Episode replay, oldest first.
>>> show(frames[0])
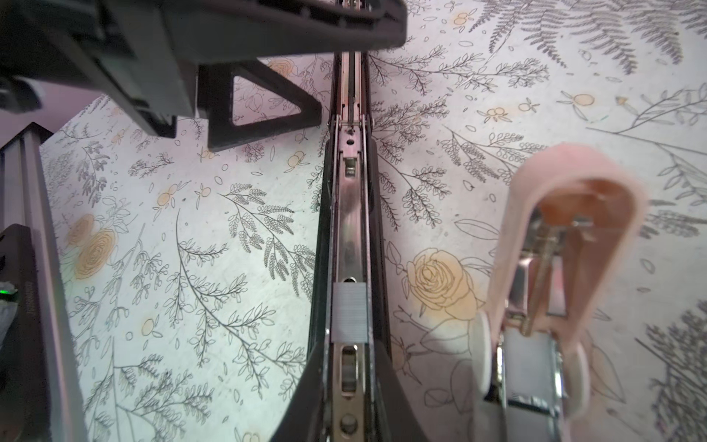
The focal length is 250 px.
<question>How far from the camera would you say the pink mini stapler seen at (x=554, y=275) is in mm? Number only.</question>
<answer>73</answer>
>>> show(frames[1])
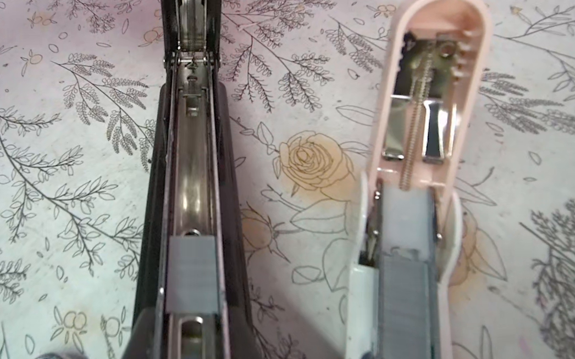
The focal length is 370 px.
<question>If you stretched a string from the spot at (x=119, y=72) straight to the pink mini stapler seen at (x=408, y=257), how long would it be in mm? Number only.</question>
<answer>157</answer>
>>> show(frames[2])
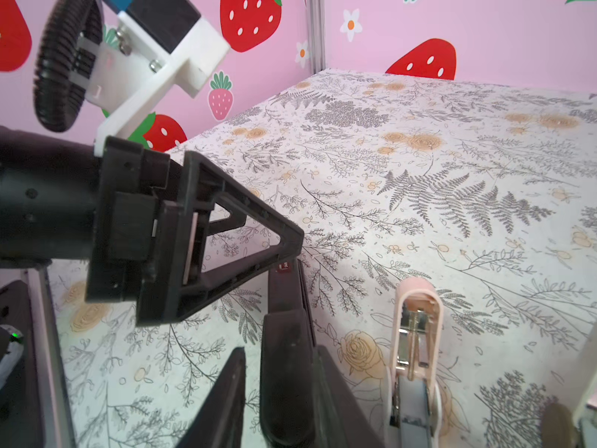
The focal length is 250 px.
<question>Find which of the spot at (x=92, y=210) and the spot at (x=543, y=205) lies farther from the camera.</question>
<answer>spot at (x=543, y=205)</answer>
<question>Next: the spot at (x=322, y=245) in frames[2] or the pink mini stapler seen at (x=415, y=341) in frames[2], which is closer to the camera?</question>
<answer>pink mini stapler seen at (x=415, y=341) in frames[2]</answer>
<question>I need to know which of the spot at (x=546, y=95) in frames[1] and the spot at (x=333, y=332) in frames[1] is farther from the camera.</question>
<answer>spot at (x=546, y=95) in frames[1]</answer>
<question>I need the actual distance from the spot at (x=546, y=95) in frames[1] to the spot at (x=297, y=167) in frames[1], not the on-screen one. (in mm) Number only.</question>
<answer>106</answer>
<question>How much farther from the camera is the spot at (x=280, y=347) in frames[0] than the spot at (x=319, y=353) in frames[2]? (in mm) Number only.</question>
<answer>35</answer>
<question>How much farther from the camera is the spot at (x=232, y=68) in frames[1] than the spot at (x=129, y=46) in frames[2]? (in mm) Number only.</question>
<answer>64</answer>
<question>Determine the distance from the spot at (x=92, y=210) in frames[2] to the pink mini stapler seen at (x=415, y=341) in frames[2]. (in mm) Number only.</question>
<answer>181</answer>
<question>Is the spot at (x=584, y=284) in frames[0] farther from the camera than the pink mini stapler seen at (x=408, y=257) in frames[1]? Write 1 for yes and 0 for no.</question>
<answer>0</answer>
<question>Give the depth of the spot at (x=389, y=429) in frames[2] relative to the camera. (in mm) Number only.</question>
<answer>152</answer>
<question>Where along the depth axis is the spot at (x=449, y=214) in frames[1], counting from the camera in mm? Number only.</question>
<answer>126</answer>
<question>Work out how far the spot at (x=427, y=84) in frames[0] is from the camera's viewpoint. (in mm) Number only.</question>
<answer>171</answer>
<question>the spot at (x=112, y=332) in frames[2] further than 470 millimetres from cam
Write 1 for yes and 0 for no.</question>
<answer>0</answer>
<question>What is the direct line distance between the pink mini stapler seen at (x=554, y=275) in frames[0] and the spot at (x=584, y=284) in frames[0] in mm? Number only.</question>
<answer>7</answer>
